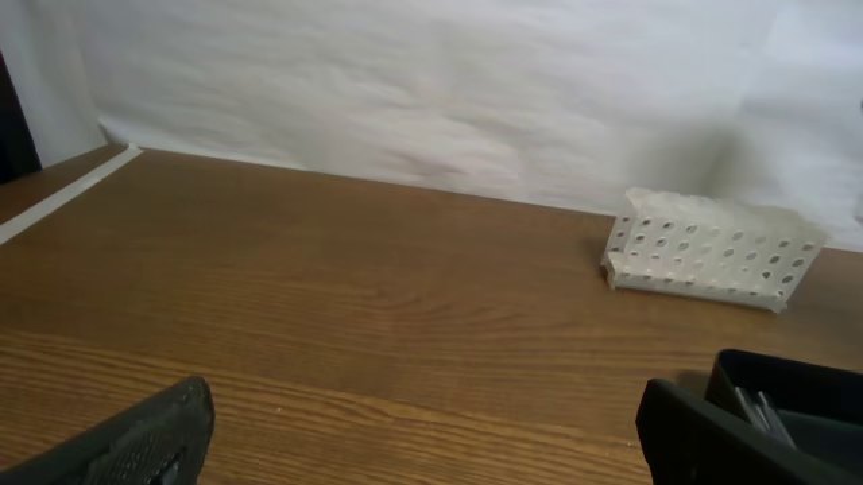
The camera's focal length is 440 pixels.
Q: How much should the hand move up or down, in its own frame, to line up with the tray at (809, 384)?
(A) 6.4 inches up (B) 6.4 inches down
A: B
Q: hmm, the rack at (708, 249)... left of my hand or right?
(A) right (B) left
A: A
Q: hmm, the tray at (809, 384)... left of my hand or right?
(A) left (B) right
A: B
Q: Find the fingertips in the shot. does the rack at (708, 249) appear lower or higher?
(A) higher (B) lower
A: A
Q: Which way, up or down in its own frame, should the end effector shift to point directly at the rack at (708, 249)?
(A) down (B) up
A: A
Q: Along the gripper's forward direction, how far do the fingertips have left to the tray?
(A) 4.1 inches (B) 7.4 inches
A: B
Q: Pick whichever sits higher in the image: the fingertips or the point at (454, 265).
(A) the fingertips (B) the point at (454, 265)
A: B
